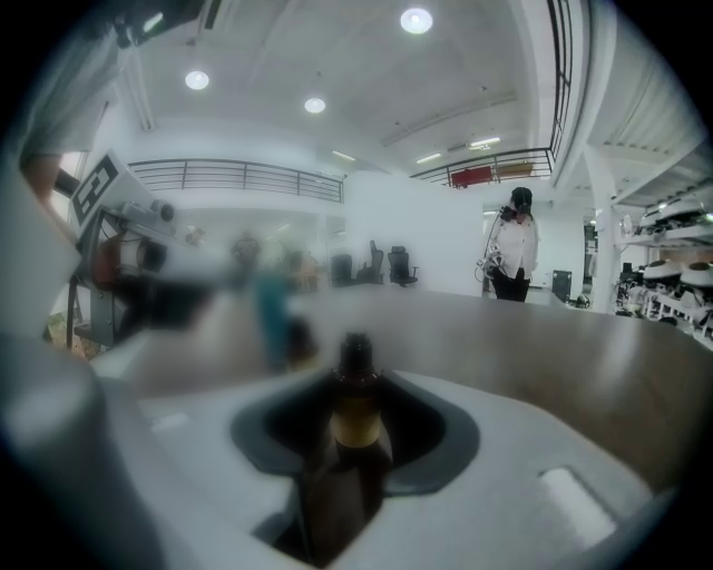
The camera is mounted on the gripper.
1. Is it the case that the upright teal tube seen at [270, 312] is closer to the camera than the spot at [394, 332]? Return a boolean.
true
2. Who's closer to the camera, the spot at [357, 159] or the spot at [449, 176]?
spot at [449, 176]
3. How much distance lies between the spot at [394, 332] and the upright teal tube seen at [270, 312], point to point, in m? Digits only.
0.20
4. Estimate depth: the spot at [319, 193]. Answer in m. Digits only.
4.55
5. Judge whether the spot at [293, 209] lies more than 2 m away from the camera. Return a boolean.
true
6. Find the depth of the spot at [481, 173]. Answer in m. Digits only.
3.43
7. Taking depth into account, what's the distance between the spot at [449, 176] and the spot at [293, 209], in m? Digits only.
4.55
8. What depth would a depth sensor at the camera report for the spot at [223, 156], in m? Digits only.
2.88
